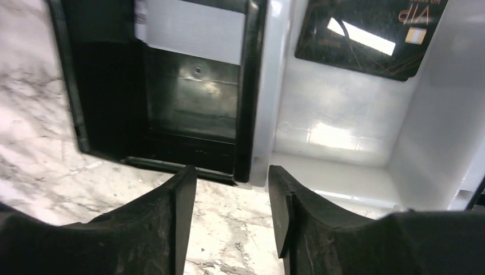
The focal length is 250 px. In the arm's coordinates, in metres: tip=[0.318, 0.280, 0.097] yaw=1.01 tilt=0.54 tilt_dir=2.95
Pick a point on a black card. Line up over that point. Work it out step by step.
Black card: at (366, 34)
Spot straight below the gripper: (233, 168)
Error right in the picture: about 0.080 m
Error up in the picture: about 0.076 m
Picture right, in the arm's axes = (cos(yaw), sin(yaw)) = (cos(1.01), sin(1.01)) = (0.532, 0.847)
Picture up, in the arm's axes = (-sin(yaw), cos(yaw)) = (-0.847, 0.532)
Move = error right * picture right + error up * picture up = 0.080 * (0.532, 0.847) + 0.076 * (-0.847, 0.532) = (-0.022, 0.108) m
New position = tip + move = (0.318, 0.280) + (-0.022, 0.108) = (0.296, 0.388) m
Distance to move = sqrt((-0.022)^2 + 0.108^2) = 0.110 m
Lined up to begin with (within 0.02 m)? 0.110 >= 0.02, so no
